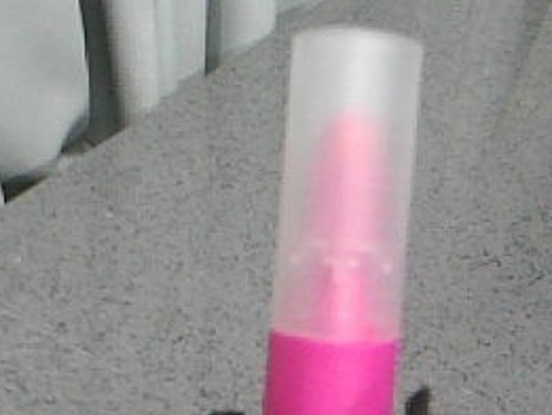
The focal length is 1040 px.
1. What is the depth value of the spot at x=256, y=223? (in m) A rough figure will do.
0.53 m
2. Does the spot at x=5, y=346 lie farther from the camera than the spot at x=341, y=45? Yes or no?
yes
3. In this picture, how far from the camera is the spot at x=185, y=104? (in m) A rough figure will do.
0.62 m
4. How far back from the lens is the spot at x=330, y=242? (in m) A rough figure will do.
0.11 m
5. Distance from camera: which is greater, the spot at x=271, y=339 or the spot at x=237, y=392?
the spot at x=237, y=392
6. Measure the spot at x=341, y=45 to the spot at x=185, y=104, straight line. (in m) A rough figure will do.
0.51 m
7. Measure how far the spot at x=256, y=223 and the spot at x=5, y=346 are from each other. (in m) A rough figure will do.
0.14 m
